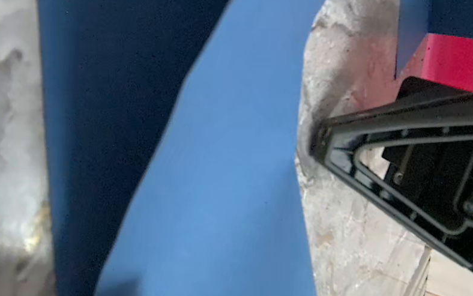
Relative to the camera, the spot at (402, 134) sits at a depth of 0.185 m.
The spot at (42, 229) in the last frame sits 0.071 m from the camera.
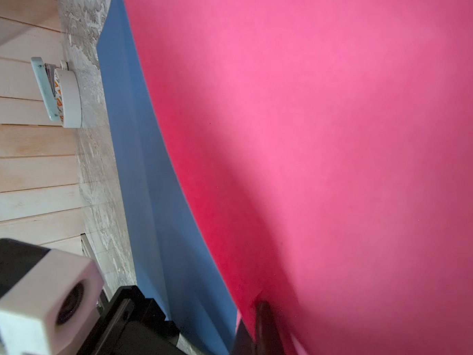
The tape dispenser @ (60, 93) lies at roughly 0.423 m from the camera.
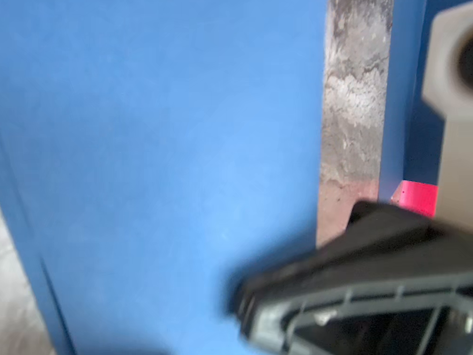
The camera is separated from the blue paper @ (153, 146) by 0.073 m.
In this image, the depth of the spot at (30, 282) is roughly 0.053 m.
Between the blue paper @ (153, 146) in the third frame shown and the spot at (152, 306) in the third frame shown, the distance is 0.038 m.
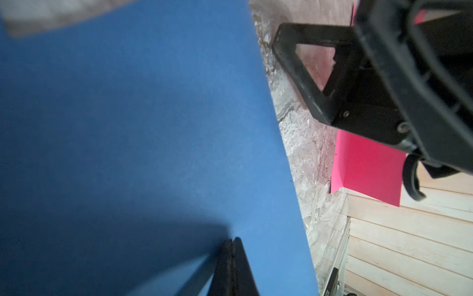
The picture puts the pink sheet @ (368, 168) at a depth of 0.290 m.
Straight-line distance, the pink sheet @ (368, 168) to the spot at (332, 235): 0.149 m.
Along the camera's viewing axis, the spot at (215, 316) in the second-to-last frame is 0.099 m out.
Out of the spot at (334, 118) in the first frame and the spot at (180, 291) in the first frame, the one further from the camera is the spot at (334, 118) in the first frame.
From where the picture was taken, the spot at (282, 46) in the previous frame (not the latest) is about 0.113 m away.
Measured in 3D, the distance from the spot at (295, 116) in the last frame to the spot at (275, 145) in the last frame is 0.041 m.
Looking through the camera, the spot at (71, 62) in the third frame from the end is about 0.429 m away.
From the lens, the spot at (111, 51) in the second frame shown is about 0.252 m away.
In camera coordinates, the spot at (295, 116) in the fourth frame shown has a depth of 0.146 m.
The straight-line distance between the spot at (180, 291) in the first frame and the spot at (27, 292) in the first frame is 0.046 m.
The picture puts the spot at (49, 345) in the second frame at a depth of 0.099 m.
